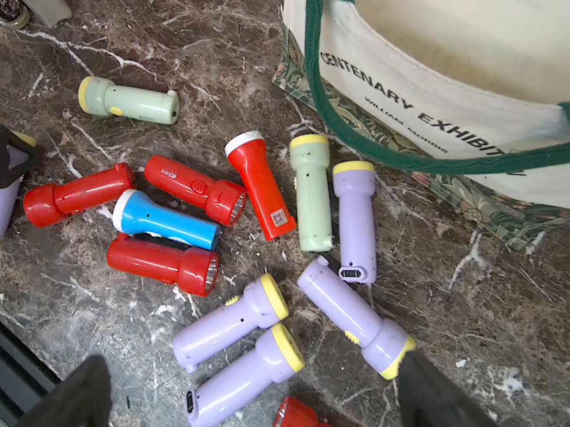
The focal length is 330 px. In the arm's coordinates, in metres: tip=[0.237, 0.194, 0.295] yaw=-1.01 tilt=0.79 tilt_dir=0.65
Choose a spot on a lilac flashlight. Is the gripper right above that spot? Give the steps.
Lilac flashlight: at (256, 309)
Going straight down, the gripper lands at: (276, 323)
Offset right in the picture ≈ -0.020 m
Offset up in the picture ≈ 0.011 m
Picture right, in the arm's axes = (cos(yaw), sin(yaw)) = (cos(-1.01), sin(-1.01)) = (0.532, -0.847)
Picture up, in the arm's axes = (-sin(yaw), cos(yaw)) = (0.847, 0.532)
Move = offset right × picture right + offset up × picture up = -0.020 × (0.532, -0.847) + 0.011 × (0.847, 0.532) = (-0.001, 0.023) m
Target = tip + move = (0.237, 0.194) + (-0.001, 0.023) = (0.236, 0.217) m
Distance to move = √((-0.001)² + 0.023²) = 0.023 m
Lined up (within 0.02 m)? 0.023 ≥ 0.02, so no
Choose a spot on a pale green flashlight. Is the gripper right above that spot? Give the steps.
Pale green flashlight: at (104, 99)
Going straight down, the gripper lands at: (276, 323)
Offset right in the picture ≈ -0.212 m
Offset up in the picture ≈ 0.243 m
Picture right, in the arm's axes = (cos(yaw), sin(yaw)) = (cos(-1.01), sin(-1.01)) = (0.532, -0.847)
Picture up, in the arm's axes = (-sin(yaw), cos(yaw)) = (0.847, 0.532)
Move = offset right × picture right + offset up × picture up = -0.212 × (0.532, -0.847) + 0.243 × (0.847, 0.532) = (0.093, 0.309) m
Target = tip + move = (0.237, 0.194) + (0.093, 0.309) = (0.330, 0.503) m
Distance to move = √(0.093² + 0.309²) = 0.323 m
Lined up (within 0.02 m)? 0.323 ≥ 0.02, so no
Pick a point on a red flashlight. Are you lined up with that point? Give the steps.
Red flashlight: at (52, 202)
Going straight down, the gripper lands at: (276, 323)
Offset right in the picture ≈ -0.257 m
Offset up in the picture ≈ 0.119 m
Picture right, in the arm's axes = (cos(yaw), sin(yaw)) = (cos(-1.01), sin(-1.01)) = (0.532, -0.847)
Picture up, in the arm's axes = (-sin(yaw), cos(yaw)) = (0.847, 0.532)
Move = offset right × picture right + offset up × picture up = -0.257 × (0.532, -0.847) + 0.119 × (0.847, 0.532) = (-0.036, 0.281) m
Target = tip + move = (0.237, 0.194) + (-0.036, 0.281) = (0.201, 0.475) m
Distance to move = √((-0.036)² + 0.281²) = 0.283 m
Lined up (within 0.02 m)? 0.283 ≥ 0.02, so no
